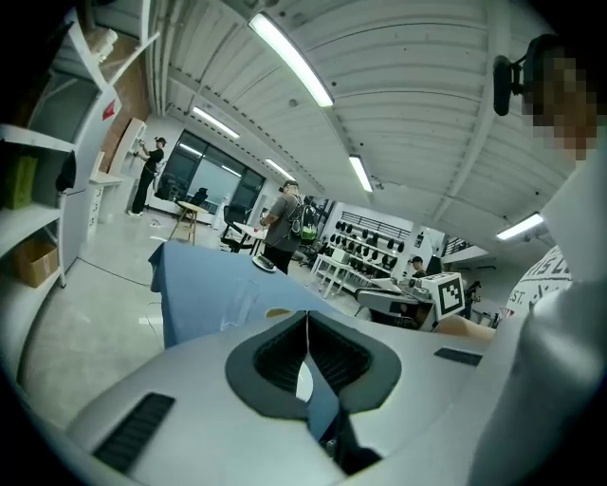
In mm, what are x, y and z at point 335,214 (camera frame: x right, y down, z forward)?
(1134, -973, 5094)

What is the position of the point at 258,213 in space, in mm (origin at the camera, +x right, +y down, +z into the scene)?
(-1633, -990, 4938)

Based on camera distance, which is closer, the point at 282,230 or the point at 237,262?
the point at 237,262

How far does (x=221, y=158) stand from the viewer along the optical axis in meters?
4.155

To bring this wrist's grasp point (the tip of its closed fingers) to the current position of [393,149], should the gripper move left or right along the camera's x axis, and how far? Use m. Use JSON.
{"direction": "right", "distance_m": 1.453}

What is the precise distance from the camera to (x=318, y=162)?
11.508ft

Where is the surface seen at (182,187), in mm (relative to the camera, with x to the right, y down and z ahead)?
(-3843, -1687, 3572)

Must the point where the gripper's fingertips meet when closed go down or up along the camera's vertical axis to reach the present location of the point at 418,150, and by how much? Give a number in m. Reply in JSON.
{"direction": "up", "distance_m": 1.422}

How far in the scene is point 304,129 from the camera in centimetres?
236.0

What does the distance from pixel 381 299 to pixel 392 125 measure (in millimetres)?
2372

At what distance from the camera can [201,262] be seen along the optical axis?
51.4cm

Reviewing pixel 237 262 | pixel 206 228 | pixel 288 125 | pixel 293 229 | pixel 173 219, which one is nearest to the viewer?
pixel 237 262

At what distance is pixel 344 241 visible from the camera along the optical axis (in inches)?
156.16

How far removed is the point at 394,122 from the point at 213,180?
16.989 ft

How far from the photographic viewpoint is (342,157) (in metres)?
2.811

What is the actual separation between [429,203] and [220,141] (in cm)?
630.2

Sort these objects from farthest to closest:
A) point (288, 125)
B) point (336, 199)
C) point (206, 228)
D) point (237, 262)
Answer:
point (336, 199) → point (206, 228) → point (288, 125) → point (237, 262)

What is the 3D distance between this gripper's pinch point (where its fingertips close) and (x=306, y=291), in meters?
0.635

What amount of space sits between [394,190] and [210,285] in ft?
12.799

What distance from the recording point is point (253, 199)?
5.035m

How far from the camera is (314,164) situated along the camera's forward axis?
3.683 meters

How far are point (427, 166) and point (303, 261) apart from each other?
442.6 cm

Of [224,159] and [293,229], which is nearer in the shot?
[293,229]

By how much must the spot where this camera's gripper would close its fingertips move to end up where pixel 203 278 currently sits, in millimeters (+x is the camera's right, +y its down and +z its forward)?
(-354, 77, 315)

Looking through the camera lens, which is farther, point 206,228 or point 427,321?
point 206,228

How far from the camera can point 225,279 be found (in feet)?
1.617

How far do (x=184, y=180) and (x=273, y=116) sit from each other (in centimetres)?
349.7
